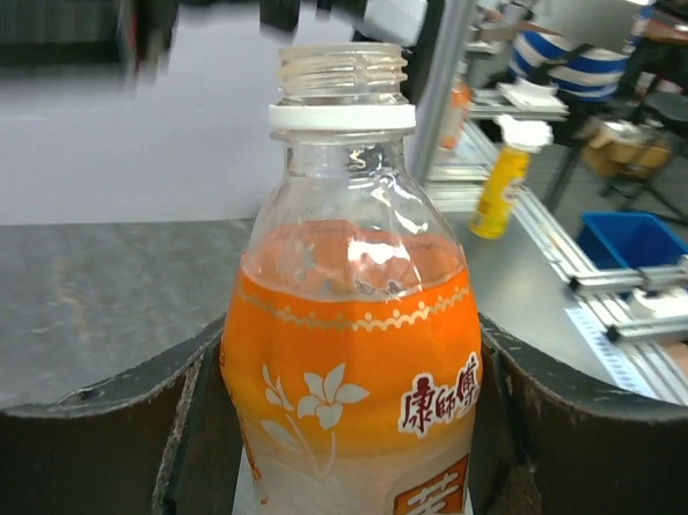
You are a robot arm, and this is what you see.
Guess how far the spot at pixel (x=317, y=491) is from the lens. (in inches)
3.7 inches
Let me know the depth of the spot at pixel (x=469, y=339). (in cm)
9.3 centimetres
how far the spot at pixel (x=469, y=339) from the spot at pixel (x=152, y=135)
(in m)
0.773 metres
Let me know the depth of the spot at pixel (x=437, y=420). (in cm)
8.8 centimetres
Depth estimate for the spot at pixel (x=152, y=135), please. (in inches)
29.6 inches
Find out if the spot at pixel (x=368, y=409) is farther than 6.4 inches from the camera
no
